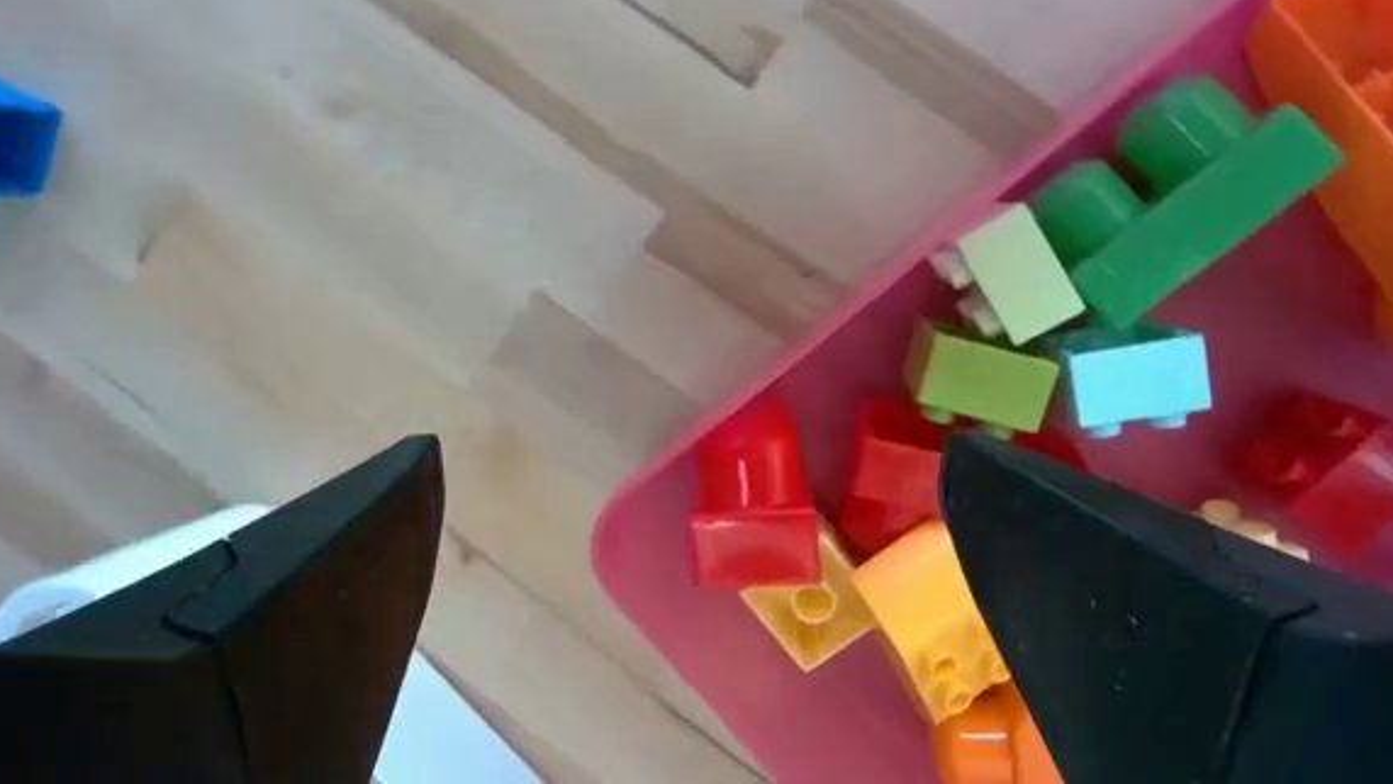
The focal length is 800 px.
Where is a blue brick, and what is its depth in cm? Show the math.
Location: (1136, 371)
Opposite edges: (1066, 387), (1206, 368)
Size in the image = sqrt((1206 - 1066)^2 + (387 - 368)^2) = 141 px
True size: about 3.4 cm
Distance = focal length * true size / size in the image = 800 * 3.4 / 141 = 19.3 cm
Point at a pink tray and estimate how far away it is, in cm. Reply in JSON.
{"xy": [826, 724], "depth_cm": 26.4}
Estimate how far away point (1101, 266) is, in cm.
19.7
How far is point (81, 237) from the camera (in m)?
0.28
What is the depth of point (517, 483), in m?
0.27
